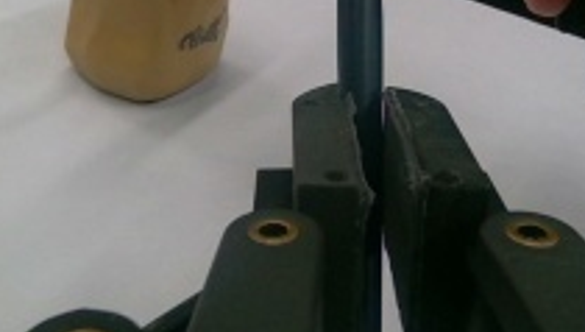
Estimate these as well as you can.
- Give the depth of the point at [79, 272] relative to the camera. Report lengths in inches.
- about 8.7 inches
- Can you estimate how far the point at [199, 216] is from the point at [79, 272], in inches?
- about 2.1 inches
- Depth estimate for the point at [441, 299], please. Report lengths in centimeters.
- about 8.4 centimeters
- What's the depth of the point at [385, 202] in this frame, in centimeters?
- about 9.6 centimeters
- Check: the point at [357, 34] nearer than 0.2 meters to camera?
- yes
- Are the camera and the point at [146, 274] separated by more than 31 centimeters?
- no
